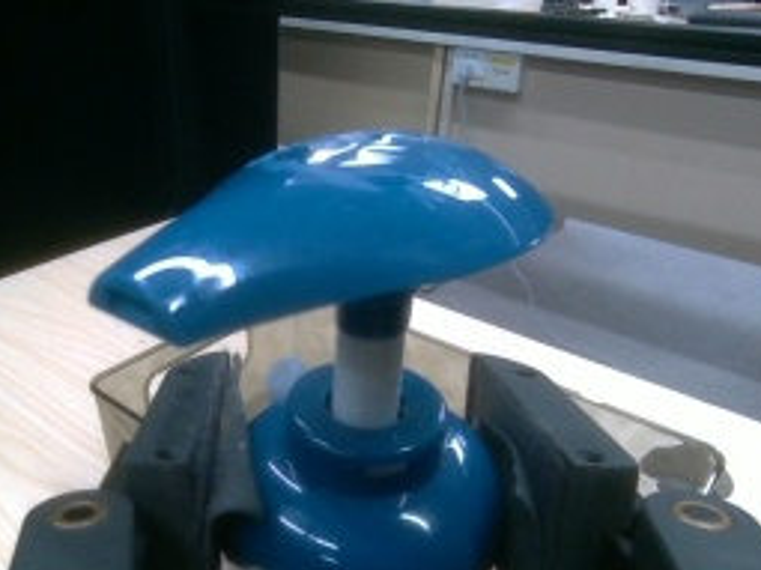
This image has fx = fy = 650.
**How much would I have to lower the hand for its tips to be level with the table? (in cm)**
20.4

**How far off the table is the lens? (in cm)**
27.3

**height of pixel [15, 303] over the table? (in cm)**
0.0

